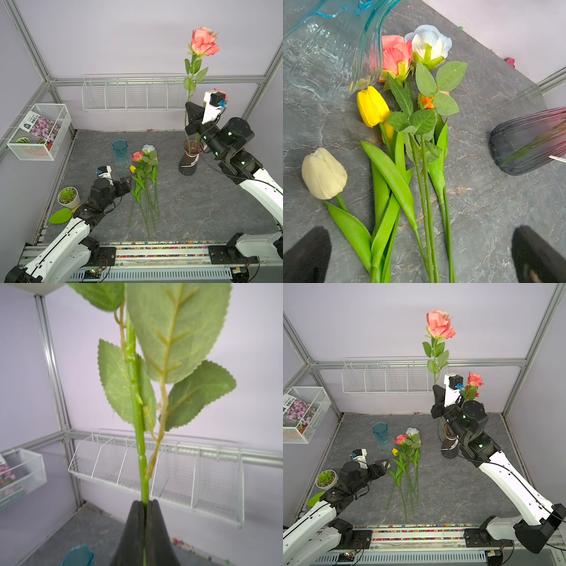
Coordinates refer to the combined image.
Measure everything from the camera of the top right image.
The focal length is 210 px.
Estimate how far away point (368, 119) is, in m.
0.250
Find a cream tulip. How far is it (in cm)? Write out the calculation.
Location: (324, 173)
Edges: (310, 153), (336, 195)
Span in pixels = √((336 − 310)² + (195 − 153)²) = 49 px
Real span ≈ 4.4 cm
Distance = focal length × real span / span in pixels = 210 × 4.4 / 49 = 18.9 cm
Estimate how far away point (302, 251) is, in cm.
8.3
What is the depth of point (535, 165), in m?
0.391
